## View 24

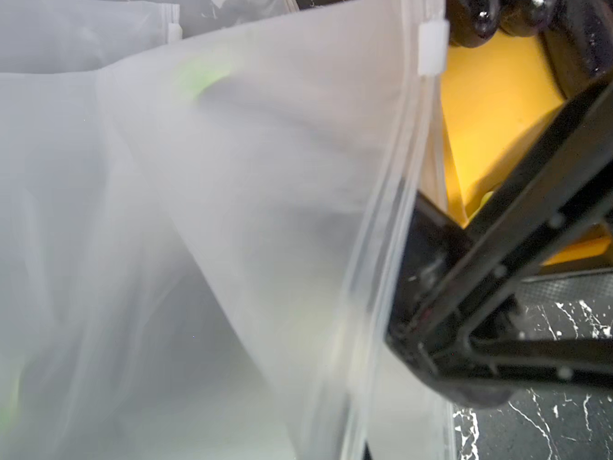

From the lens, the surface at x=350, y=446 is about 72 mm away.
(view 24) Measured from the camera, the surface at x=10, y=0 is 192 mm away.
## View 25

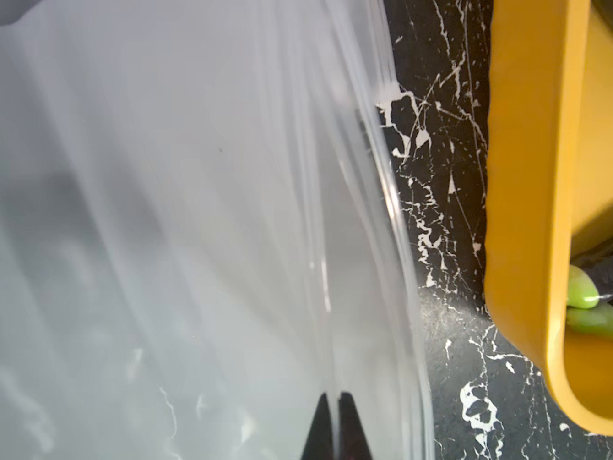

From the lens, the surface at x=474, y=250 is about 185 mm away.
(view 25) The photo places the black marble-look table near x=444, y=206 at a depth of 178 mm.
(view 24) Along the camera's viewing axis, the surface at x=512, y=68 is 235 mm out.
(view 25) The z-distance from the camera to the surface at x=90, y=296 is 170 mm.
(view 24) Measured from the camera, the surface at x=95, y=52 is 186 mm away.
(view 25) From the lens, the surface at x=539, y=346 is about 123 mm away.
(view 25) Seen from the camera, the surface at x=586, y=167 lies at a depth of 175 mm.
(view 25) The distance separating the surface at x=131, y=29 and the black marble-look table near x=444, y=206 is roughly 181 mm.
